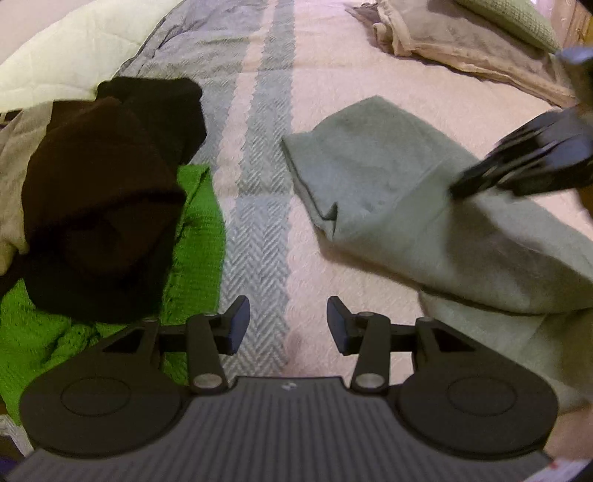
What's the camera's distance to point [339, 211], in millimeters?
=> I'd estimate 254 millimeters.
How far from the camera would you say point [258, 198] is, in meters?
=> Estimated at 0.281 meters.
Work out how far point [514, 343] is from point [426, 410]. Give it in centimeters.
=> Straight line: 25.1 centimeters.
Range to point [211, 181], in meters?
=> The depth is 0.289 meters.
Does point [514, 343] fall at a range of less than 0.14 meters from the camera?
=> No.
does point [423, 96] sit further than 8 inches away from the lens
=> Yes.
